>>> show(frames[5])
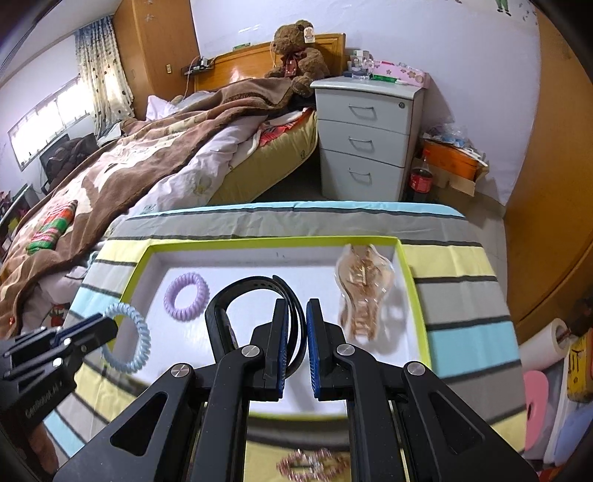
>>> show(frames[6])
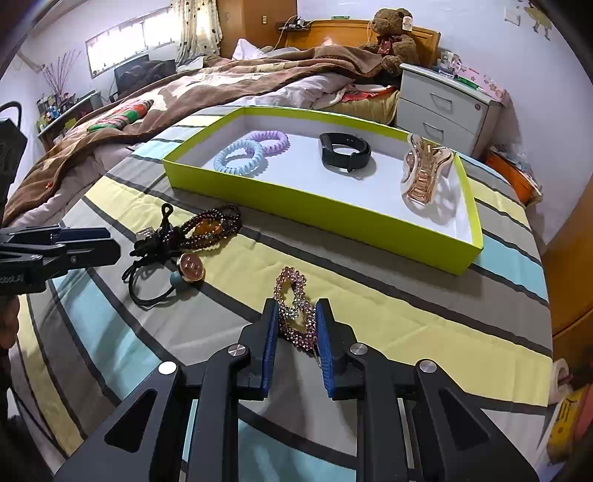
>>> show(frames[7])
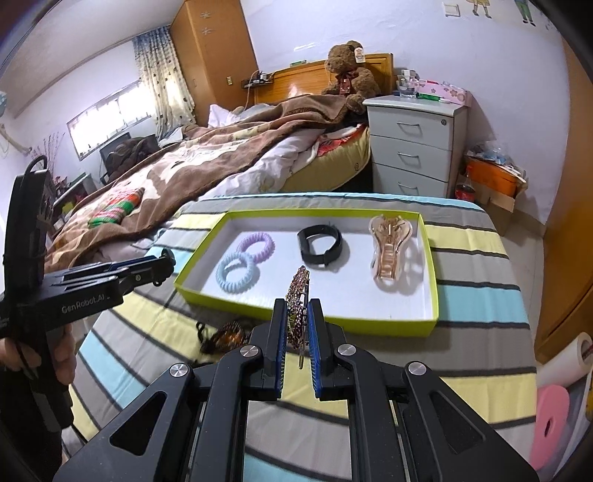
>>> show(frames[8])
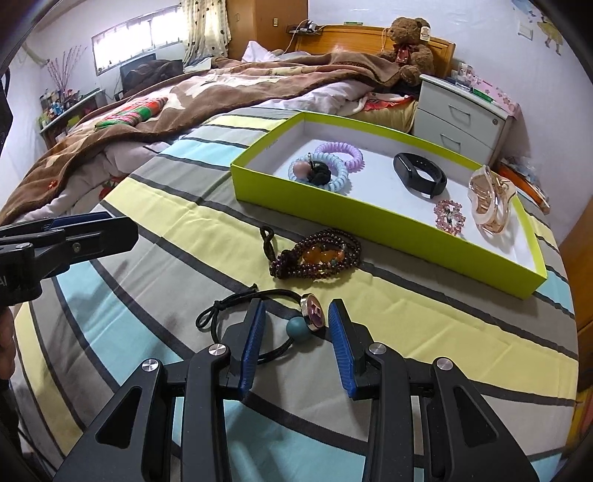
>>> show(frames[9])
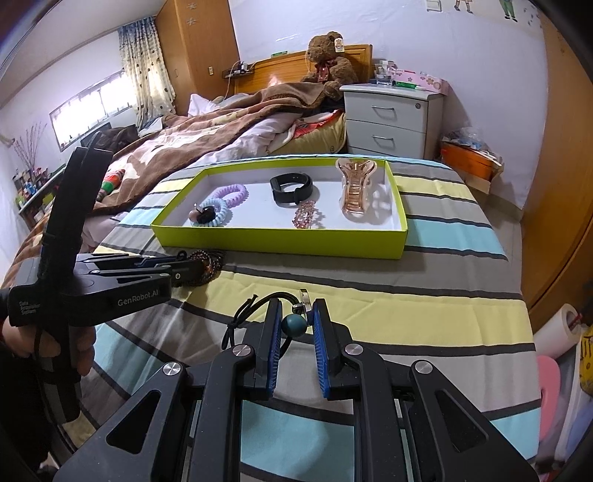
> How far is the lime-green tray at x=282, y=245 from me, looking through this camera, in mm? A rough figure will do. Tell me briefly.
About 207 mm.
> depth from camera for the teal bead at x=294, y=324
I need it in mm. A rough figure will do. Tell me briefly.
I'd say 109 mm.
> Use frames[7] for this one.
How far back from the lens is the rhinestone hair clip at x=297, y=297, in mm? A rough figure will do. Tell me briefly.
The depth is 131 mm.
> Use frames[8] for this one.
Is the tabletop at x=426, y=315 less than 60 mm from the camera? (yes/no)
No
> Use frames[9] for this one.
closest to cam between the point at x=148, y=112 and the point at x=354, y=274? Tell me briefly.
The point at x=354, y=274 is in front.
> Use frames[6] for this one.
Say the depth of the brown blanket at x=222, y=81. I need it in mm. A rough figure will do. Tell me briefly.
Its depth is about 778 mm.
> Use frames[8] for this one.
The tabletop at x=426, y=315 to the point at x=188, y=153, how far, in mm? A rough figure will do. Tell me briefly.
It's about 300 mm.
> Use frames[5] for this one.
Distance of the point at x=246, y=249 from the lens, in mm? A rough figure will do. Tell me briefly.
It's roughly 227 mm from the lens.
